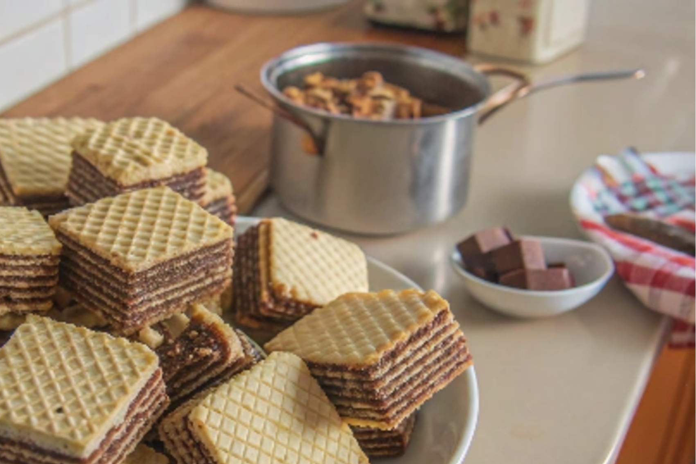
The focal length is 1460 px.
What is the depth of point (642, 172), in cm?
108.7
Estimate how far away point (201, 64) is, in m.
1.263
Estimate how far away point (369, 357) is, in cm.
75.5
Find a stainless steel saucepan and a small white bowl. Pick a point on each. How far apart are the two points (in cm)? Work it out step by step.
Stainless steel saucepan: pixel (390, 148), depth: about 94.2 cm
Small white bowl: pixel (546, 301), depth: about 90.8 cm
Gap across the image: about 13.6 cm
Depth gap = 94.2 - 90.8 = 3.4 cm
Distance = sqrt(gap across the image^2 + depth gap^2) = sqrt(13.6^2 + 3.4^2) = 14.0 cm
